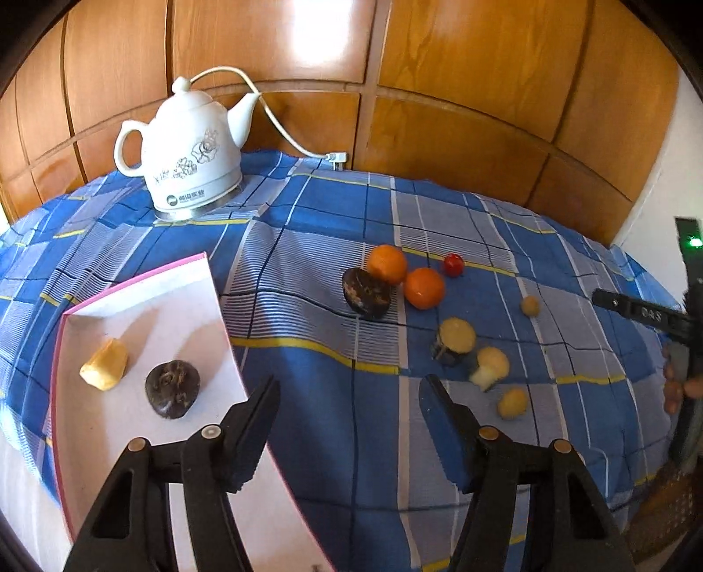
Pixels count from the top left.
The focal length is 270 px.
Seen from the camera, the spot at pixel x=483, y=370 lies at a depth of 20 cm.
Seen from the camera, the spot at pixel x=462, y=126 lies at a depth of 38 cm.
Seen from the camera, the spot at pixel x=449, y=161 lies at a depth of 43 cm.
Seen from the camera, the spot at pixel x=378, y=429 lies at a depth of 18 cm.
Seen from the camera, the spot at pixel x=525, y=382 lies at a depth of 21 cm.
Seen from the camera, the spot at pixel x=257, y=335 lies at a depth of 21 cm.
